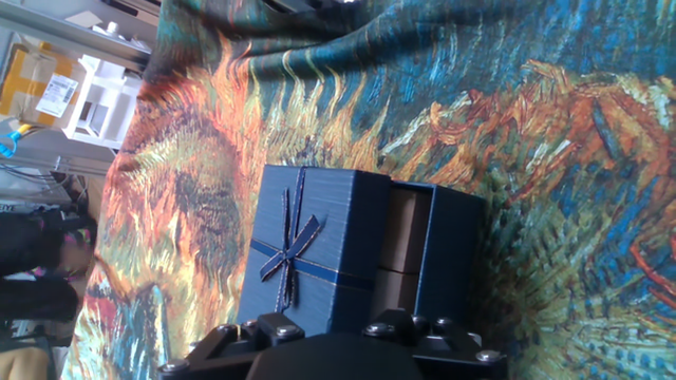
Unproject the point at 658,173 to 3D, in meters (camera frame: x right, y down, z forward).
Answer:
(0.197, -0.007, 0.298)

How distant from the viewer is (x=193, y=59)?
63.9 centimetres

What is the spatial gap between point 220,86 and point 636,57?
46.8 cm

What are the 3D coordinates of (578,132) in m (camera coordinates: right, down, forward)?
(0.164, -0.037, 0.332)

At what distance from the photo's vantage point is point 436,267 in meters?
0.33

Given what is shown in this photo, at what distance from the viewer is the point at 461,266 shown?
359 mm

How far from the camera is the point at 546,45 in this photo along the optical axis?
0.35 meters

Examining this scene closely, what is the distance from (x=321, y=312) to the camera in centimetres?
33.5

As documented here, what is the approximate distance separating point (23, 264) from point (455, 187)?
2728 millimetres

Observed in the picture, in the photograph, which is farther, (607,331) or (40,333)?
(40,333)

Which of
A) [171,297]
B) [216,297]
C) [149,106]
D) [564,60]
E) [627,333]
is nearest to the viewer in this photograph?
[627,333]

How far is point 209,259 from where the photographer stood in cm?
58.6

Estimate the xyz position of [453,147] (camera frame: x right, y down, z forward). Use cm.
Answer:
(9.3, -3.2, 39.4)

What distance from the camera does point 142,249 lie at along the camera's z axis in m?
0.69

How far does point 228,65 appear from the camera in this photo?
1.999 feet

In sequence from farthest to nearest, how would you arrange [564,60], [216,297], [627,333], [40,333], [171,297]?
[40,333] > [171,297] > [216,297] > [564,60] > [627,333]

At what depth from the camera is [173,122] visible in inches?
26.84

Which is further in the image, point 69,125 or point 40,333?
point 40,333

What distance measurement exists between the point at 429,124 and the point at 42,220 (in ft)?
9.03

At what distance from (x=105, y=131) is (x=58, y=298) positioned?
1.41 m

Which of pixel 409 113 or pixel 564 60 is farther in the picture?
pixel 409 113

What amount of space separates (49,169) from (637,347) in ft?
6.87

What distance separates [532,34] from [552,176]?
111 mm
